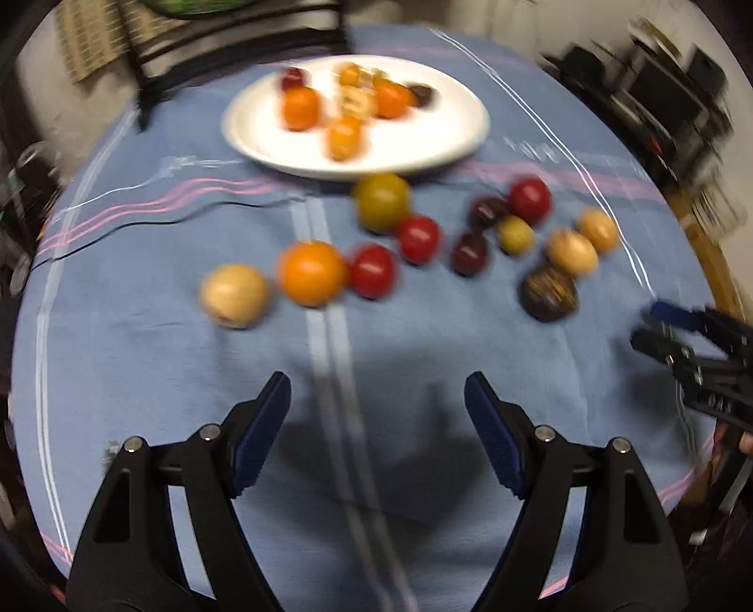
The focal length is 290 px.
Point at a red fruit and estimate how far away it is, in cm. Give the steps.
Pixel: (419, 234)
Edge pixels: (402, 222), (435, 255)
Apparent size = sqrt((435 - 402)^2 + (255 - 222)^2) = 47 px
True size ≈ 3.0 cm
Depth = focal length * true size / apparent size = 290 * 3.0 / 47 = 18.5 cm
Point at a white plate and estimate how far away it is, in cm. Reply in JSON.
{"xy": [440, 134], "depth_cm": 24.3}
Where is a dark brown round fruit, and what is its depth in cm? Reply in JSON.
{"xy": [547, 292], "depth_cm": 16.7}
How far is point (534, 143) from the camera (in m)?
0.26
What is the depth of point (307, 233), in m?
0.20
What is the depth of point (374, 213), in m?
0.18
